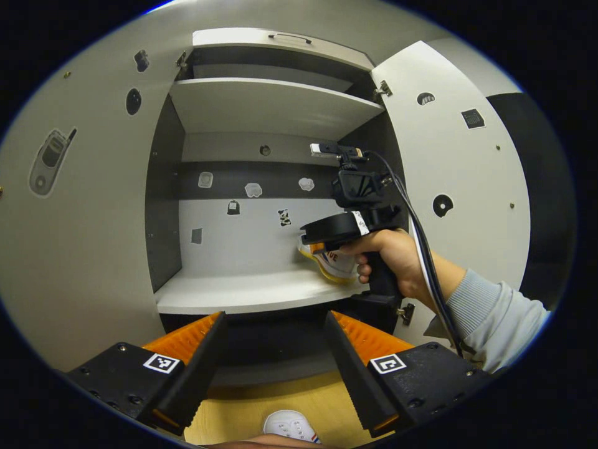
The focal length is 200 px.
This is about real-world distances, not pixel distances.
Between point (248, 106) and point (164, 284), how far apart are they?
47.9cm

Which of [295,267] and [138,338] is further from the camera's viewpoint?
[295,267]

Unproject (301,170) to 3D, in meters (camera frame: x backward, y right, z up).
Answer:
(-0.562, 0.011, 0.178)

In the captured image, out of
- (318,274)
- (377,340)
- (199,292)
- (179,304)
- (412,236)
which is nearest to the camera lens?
(377,340)

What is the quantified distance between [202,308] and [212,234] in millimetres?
288

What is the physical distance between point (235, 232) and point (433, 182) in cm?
47.6

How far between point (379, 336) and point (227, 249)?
1.517 feet

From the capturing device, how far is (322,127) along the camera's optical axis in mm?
511

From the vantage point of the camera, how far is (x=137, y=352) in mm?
54

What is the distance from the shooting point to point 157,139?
0.258m

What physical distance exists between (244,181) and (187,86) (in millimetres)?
320

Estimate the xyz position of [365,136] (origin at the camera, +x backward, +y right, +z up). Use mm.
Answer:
(-475, 189, 271)

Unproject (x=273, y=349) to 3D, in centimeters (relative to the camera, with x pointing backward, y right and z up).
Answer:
(-35.2, -4.8, -30.9)

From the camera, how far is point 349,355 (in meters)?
0.087

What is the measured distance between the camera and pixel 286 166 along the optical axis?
0.547 m

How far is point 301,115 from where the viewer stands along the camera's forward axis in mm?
443

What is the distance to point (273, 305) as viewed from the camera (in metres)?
0.267

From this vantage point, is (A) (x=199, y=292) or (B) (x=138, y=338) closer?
(B) (x=138, y=338)

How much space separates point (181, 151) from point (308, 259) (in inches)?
19.79

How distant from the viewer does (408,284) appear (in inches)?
7.85

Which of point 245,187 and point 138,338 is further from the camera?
point 245,187

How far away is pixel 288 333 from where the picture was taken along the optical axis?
1.393 feet

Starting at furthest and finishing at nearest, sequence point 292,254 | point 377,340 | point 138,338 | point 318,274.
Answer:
point 292,254, point 318,274, point 138,338, point 377,340
